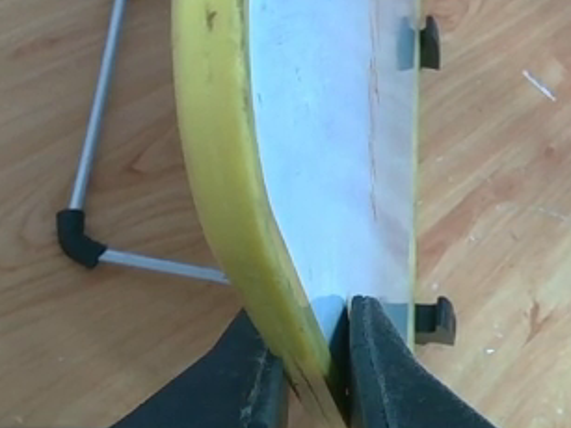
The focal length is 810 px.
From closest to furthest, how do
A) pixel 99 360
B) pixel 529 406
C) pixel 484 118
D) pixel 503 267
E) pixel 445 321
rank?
1. pixel 99 360
2. pixel 445 321
3. pixel 529 406
4. pixel 503 267
5. pixel 484 118

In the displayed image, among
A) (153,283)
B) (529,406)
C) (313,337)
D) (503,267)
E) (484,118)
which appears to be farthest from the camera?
(484,118)

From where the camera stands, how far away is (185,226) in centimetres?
33.7

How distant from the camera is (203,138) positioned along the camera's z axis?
8.5 cm

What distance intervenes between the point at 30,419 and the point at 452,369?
0.185m

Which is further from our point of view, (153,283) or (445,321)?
(445,321)

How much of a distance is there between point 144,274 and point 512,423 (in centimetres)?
18.2

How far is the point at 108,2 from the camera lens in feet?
1.213

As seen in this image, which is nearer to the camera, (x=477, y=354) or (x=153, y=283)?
(x=153, y=283)

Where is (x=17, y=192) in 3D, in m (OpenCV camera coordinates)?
(-0.103, -0.008, 0.314)

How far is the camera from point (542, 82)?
19.07 inches

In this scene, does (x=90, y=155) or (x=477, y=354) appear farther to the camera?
(x=477, y=354)

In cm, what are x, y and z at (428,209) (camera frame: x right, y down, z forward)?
(7.2, -0.2, 40.2)

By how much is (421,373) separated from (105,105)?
27.0 centimetres

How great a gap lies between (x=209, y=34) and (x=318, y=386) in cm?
5.6

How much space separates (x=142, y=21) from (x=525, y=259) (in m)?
0.226

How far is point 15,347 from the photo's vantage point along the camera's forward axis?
0.289 m

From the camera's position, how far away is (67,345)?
0.297 m

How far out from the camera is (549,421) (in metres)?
0.375

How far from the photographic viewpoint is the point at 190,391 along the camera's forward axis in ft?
0.309

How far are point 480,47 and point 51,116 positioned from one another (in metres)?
0.263

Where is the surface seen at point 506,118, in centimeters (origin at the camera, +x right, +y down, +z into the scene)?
(12.8, -5.5, 45.7)

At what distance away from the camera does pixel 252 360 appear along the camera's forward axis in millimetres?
105
